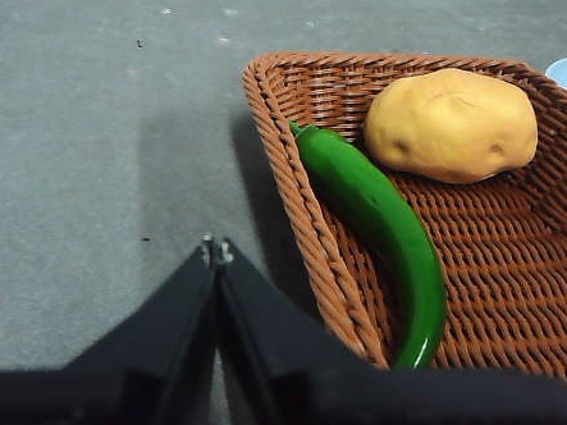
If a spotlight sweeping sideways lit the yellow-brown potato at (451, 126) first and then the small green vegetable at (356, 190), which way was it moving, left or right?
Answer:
left
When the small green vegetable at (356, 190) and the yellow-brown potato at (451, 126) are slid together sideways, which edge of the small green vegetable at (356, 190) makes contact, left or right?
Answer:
right
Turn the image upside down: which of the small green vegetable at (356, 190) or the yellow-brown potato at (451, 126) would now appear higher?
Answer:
the small green vegetable
